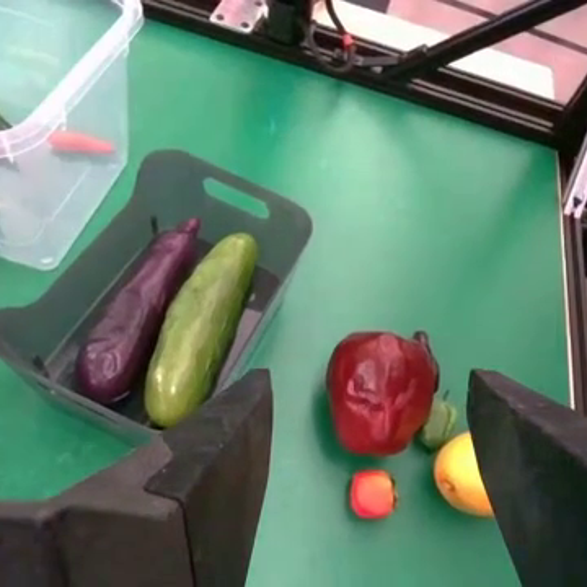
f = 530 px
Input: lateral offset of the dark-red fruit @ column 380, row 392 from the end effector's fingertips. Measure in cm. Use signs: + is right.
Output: 2.6
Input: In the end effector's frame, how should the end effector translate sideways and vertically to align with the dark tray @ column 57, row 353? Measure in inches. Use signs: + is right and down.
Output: (-7.9, 4.3)
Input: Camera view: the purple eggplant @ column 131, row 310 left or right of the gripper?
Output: left
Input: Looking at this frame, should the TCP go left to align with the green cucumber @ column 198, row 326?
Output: yes
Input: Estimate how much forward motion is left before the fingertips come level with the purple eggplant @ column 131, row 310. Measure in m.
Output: 0.245
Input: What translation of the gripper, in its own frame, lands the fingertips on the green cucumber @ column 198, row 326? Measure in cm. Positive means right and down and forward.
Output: (-9.7, 8.6, 23.7)
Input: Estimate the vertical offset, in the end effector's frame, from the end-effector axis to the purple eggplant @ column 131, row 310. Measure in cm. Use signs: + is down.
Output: 7.7
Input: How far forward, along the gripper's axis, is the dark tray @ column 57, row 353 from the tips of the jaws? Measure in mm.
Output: 243
